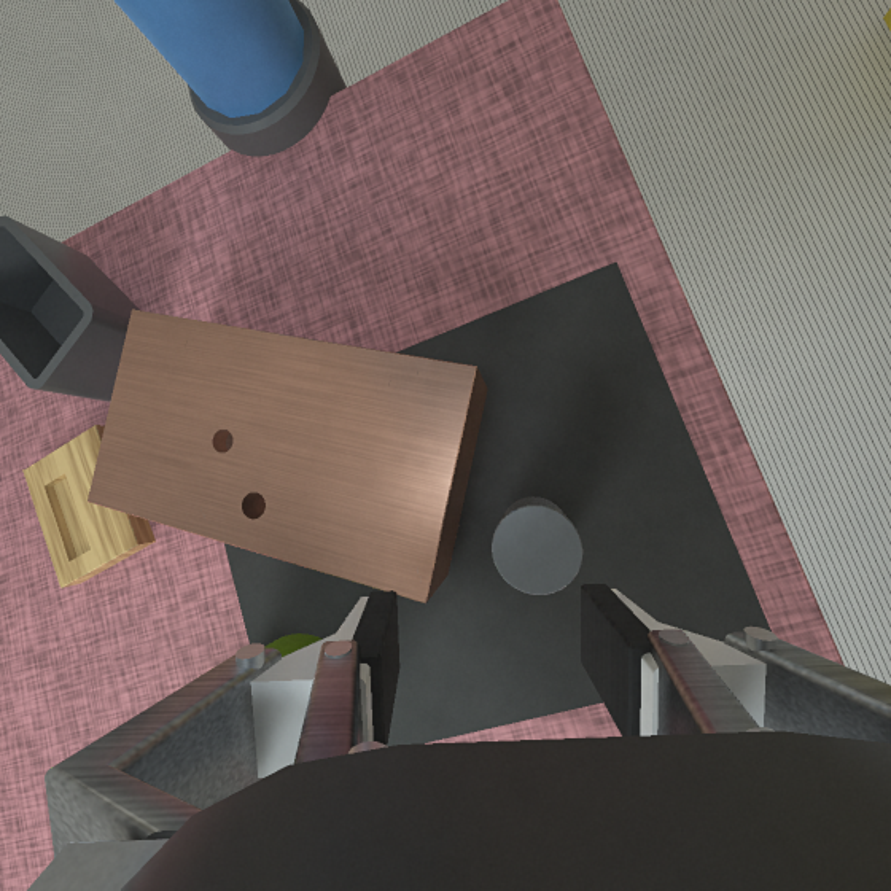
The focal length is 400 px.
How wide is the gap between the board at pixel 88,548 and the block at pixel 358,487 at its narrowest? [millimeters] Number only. 20
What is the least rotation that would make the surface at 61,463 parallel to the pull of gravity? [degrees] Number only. 90
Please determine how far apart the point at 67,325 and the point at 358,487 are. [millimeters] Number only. 257
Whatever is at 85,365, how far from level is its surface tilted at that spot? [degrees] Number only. 90
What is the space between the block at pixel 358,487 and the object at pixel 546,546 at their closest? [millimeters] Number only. 22
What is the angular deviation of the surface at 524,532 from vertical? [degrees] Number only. 90
